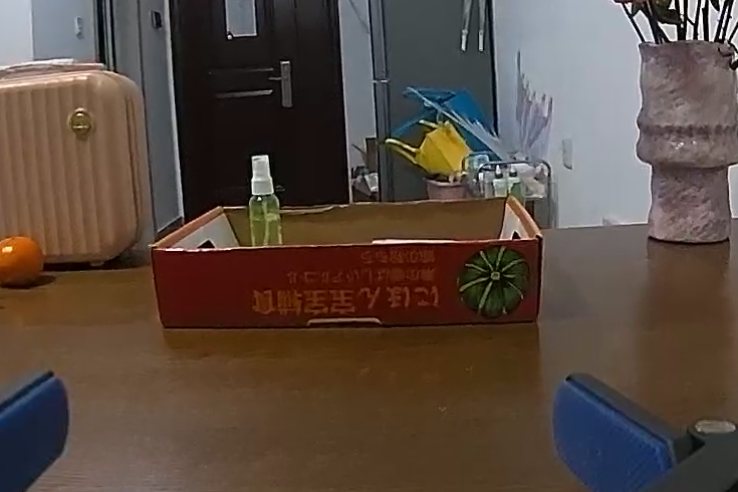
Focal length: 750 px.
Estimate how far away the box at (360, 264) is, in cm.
62.8
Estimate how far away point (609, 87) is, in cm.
173.6
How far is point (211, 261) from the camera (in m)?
0.622
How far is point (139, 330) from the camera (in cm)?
63.9
